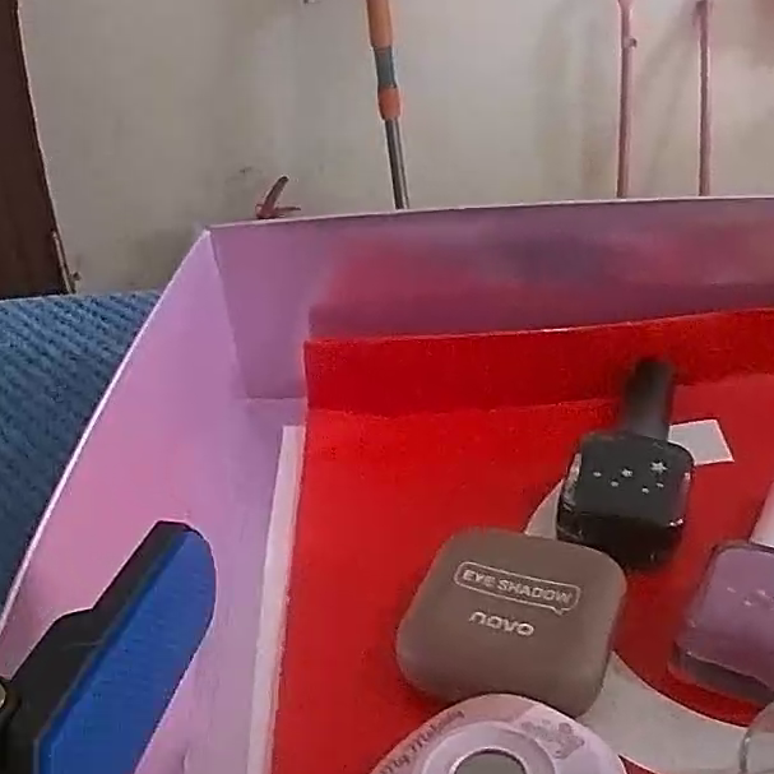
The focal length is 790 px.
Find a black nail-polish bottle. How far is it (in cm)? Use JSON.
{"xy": [629, 489], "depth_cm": 20.2}
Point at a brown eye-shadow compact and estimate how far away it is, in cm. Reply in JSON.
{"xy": [514, 629], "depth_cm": 16.6}
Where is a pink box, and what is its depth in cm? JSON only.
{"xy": [195, 425], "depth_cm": 21.1}
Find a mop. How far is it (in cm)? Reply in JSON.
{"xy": [380, 17], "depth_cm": 108.9}
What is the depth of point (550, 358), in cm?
25.5
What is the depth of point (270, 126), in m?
1.292
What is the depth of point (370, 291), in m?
0.249
